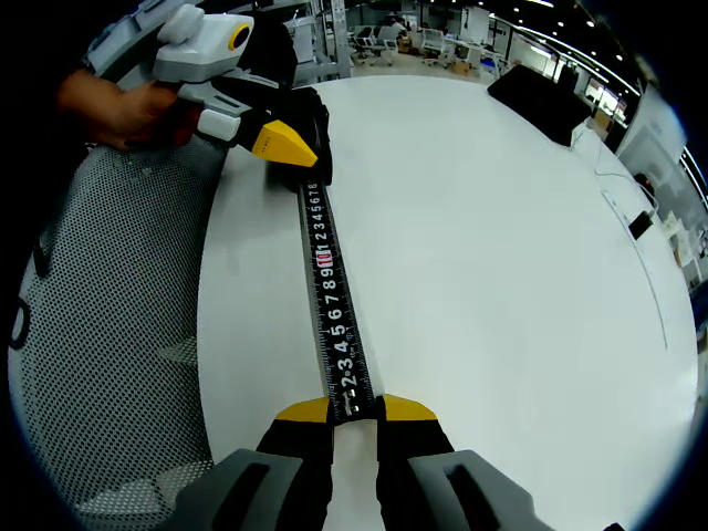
camera-to-tape measure at pixel (340, 349) distance:
0.12 meters
the tape measure at pixel (340, 349) aperture needed:
0.02 meters
